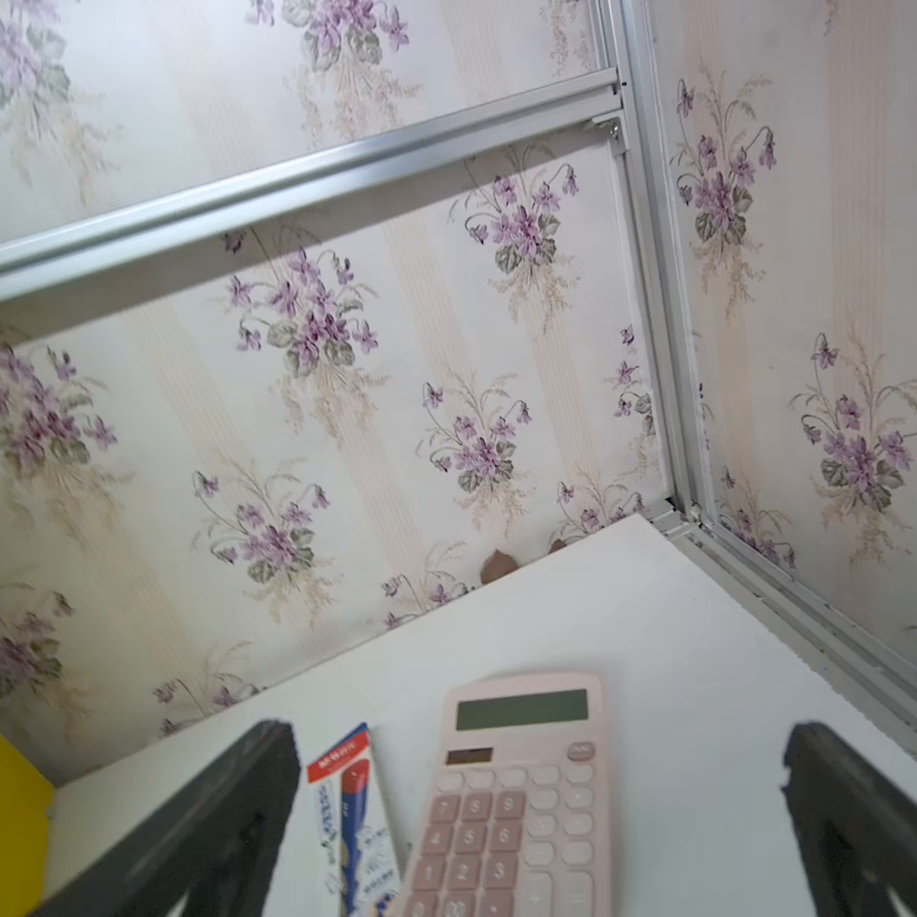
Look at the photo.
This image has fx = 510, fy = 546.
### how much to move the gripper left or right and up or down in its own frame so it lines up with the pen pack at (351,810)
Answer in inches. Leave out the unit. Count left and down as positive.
(4.8, 10.6)

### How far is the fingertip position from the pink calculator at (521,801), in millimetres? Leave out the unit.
259

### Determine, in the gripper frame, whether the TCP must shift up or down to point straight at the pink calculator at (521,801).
down

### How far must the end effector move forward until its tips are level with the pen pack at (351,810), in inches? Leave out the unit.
5.8

